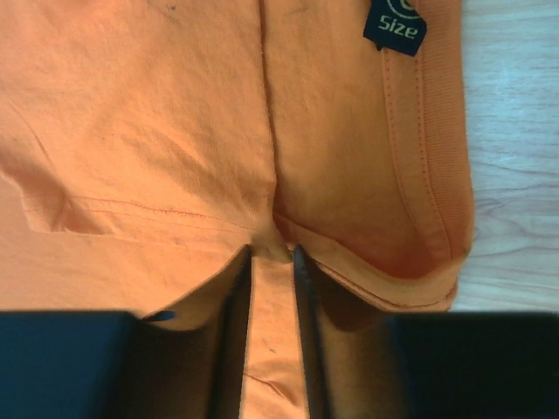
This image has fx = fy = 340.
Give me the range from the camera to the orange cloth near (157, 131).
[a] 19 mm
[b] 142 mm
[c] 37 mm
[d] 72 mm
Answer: [b] 142 mm
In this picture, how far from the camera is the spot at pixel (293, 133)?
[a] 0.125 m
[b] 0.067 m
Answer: [a] 0.125 m
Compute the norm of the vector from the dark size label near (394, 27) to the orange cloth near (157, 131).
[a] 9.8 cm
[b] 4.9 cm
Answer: [a] 9.8 cm
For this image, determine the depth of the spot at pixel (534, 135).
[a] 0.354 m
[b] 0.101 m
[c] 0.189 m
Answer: [b] 0.101 m
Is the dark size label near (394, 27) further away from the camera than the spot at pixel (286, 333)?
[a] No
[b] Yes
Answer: [a] No
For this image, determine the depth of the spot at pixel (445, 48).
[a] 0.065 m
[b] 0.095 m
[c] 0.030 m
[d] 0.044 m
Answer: [b] 0.095 m
